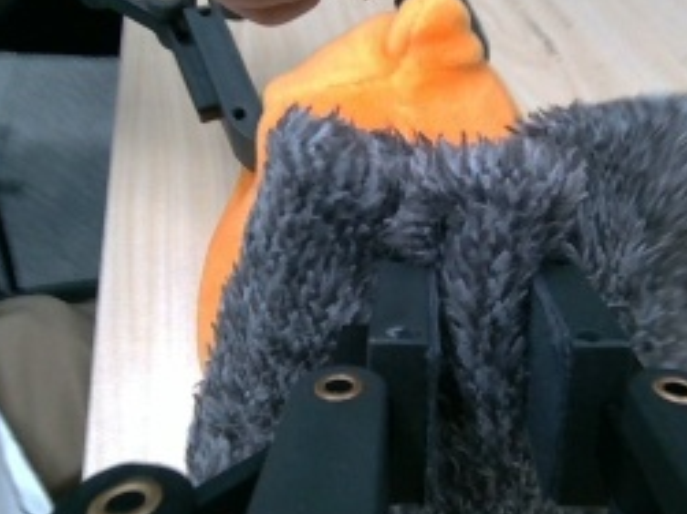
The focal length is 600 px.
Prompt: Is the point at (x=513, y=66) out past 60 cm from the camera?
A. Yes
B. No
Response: B.

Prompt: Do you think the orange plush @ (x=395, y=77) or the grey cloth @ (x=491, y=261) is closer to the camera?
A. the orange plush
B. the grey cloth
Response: B.

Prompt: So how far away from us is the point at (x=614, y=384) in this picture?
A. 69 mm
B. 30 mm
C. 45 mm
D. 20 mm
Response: A.

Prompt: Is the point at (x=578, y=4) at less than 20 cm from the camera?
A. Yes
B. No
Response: B.

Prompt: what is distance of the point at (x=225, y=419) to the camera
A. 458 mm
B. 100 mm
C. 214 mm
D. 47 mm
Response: B.

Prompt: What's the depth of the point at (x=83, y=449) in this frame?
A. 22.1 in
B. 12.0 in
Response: B.

